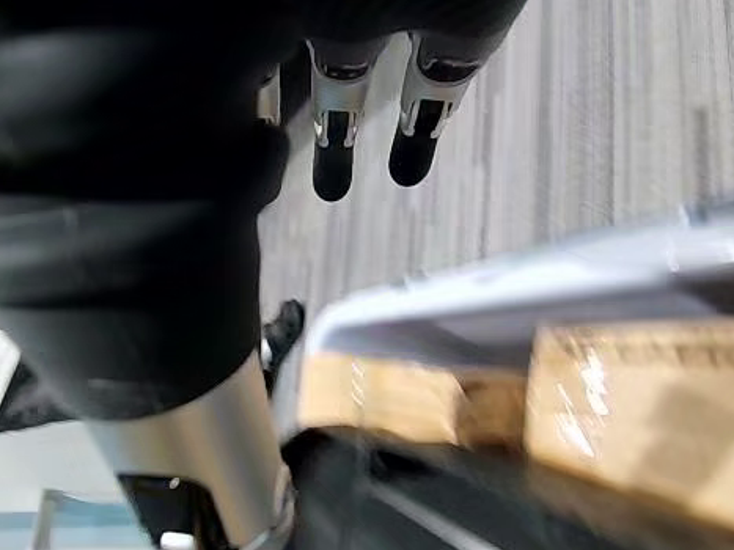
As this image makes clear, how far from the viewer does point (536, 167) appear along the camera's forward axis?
2.613 ft

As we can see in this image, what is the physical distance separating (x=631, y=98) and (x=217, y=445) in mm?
756

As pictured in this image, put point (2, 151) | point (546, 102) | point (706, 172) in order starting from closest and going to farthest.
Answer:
point (2, 151) → point (706, 172) → point (546, 102)

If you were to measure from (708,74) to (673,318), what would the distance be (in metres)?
0.540

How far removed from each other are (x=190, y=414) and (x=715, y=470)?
0.592 feet

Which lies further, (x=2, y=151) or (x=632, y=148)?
(x=632, y=148)

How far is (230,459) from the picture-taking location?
0.095m

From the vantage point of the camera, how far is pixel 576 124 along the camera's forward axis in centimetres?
75.0

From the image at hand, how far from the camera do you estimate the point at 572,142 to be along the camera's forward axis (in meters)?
0.750

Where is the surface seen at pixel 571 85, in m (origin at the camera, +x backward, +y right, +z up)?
(-0.769, 0.306, 0.289)

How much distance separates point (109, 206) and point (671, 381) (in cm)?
20.9

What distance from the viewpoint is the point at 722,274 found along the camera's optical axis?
7.41 inches

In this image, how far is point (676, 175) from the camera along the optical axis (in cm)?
62.2

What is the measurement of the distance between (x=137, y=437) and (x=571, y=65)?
0.854 m

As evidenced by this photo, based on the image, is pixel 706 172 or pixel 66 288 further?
pixel 706 172

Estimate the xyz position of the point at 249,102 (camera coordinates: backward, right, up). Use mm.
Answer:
(-61, -16, 23)

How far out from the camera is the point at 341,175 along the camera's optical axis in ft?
0.616

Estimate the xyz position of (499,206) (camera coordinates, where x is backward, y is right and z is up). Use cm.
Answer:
(-84.8, 22.1, 11.7)

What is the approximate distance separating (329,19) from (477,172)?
87.5cm

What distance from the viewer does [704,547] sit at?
153 mm

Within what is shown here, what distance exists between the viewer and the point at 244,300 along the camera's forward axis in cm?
7.6

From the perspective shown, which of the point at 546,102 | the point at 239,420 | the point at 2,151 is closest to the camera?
the point at 2,151

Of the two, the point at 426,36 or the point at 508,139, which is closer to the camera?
the point at 426,36
